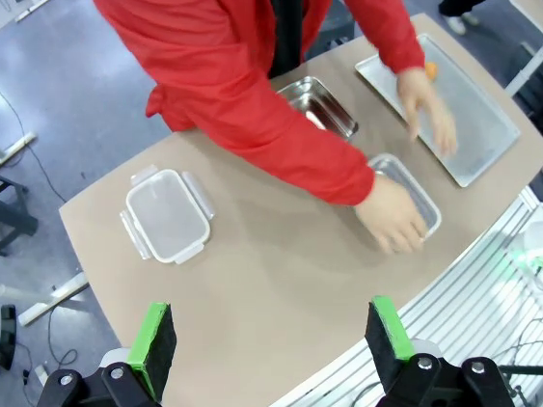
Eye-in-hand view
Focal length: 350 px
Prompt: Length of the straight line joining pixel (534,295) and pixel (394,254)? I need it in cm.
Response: ~53.8cm.

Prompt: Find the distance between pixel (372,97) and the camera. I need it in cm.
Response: ~81.5cm.

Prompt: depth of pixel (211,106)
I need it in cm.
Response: ~48.0cm.

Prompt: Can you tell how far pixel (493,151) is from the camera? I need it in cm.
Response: ~77.4cm.

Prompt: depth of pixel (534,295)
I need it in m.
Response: ~0.781m.

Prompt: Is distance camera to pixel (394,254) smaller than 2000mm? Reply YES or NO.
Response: YES.

